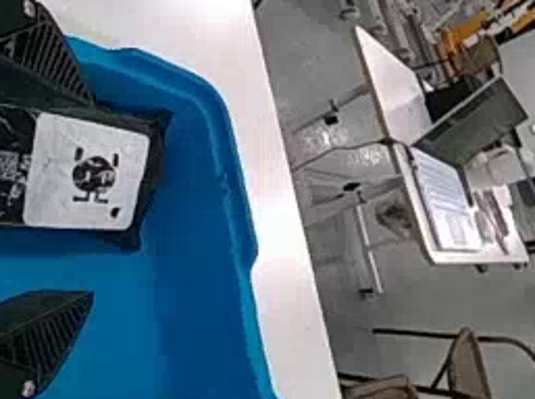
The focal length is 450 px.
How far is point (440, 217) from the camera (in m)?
1.026
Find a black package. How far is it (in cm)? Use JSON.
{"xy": [28, 167], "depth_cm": 21.2}
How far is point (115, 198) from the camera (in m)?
0.250
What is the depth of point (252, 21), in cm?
54.3
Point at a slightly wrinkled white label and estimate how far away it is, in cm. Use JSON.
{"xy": [88, 154], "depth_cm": 23.4}
